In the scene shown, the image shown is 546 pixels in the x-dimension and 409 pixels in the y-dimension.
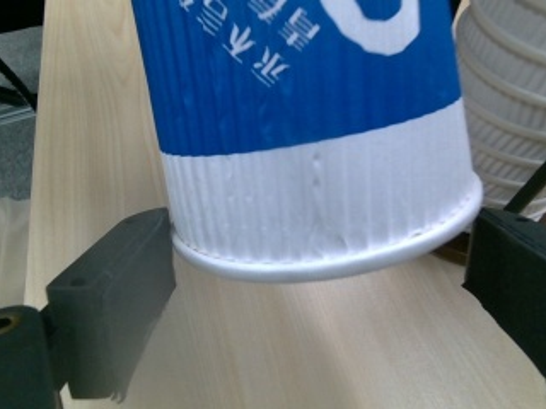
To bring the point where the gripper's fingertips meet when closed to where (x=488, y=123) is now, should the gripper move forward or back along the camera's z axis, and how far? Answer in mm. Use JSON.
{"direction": "forward", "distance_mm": 32}

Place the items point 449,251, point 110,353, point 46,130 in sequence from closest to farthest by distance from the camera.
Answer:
point 110,353
point 449,251
point 46,130

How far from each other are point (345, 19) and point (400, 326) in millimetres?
167

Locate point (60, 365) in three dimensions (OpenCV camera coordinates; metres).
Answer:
(-0.036, 0.027, 0.064)

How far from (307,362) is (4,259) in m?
0.267

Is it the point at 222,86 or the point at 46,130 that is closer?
the point at 222,86

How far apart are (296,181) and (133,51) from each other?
32.1 cm

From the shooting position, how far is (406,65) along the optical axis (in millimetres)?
66

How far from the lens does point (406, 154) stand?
0.231 feet

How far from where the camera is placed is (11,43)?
128.1cm

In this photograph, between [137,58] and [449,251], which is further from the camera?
[137,58]

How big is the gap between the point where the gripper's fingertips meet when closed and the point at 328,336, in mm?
100

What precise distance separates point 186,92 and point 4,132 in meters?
1.264

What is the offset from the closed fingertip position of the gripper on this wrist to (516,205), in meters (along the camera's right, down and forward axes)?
(0.092, -0.006, 0.043)

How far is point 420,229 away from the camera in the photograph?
7.5cm

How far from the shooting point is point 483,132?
5.85 inches

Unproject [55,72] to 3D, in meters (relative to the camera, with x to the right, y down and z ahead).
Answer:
(-0.190, -0.116, 0.328)

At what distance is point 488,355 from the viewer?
178mm

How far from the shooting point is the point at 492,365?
0.176 meters

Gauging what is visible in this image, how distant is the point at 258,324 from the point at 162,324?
5.1 centimetres

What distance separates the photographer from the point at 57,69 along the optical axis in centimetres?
33.0

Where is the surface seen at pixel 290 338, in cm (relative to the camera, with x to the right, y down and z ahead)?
(0.9, 6.9, 19.1)

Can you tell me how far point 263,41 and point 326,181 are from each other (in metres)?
0.027

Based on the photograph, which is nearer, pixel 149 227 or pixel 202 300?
pixel 149 227

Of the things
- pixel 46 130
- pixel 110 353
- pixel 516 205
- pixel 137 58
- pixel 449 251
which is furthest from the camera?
pixel 137 58

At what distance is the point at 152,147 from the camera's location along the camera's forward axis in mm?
269

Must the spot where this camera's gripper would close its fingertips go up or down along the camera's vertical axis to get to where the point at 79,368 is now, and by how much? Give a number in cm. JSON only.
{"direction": "down", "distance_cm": 2.2}
